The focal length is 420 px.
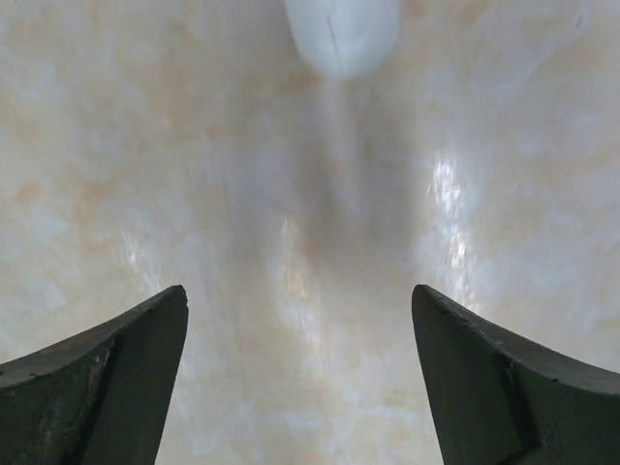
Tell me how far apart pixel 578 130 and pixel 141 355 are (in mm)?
178

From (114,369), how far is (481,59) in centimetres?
16.5

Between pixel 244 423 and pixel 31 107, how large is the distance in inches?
7.24

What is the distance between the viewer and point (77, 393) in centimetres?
7.6

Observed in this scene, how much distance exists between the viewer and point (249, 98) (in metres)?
0.177

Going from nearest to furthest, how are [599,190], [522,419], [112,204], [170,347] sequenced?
1. [522,419]
2. [170,347]
3. [599,190]
4. [112,204]

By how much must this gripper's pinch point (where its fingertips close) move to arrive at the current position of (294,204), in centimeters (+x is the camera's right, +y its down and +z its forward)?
(-0.3, -3.4, 3.8)

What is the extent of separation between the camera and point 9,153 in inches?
7.65

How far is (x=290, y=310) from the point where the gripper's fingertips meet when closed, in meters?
0.053

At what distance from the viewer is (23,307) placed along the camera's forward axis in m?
0.214

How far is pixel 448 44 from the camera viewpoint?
16.4cm

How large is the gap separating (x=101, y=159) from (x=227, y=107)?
6.4cm

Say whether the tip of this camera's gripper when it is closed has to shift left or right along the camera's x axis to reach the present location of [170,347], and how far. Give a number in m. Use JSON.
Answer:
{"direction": "left", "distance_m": 0.039}

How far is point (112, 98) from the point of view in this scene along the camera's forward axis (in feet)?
0.601

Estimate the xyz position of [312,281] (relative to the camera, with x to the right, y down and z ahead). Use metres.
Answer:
(0.001, 0.023, 0.194)

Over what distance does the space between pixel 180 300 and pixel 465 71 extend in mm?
139

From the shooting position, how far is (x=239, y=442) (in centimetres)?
22.1

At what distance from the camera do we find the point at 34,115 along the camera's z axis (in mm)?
189

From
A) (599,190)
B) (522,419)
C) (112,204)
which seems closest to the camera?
(522,419)

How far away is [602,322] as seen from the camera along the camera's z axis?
0.608 ft

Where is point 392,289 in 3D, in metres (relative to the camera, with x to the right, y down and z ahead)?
(0.038, 0.026, 0.191)

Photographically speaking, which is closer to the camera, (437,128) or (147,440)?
(147,440)

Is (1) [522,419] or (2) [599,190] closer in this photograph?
(1) [522,419]

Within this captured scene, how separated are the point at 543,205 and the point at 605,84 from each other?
5.1cm

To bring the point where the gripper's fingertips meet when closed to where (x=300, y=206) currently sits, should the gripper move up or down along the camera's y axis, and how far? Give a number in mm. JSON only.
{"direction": "up", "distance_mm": 33}

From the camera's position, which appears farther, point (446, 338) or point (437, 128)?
point (437, 128)

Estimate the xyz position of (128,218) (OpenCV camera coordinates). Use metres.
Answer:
(-0.085, -0.007, 0.196)
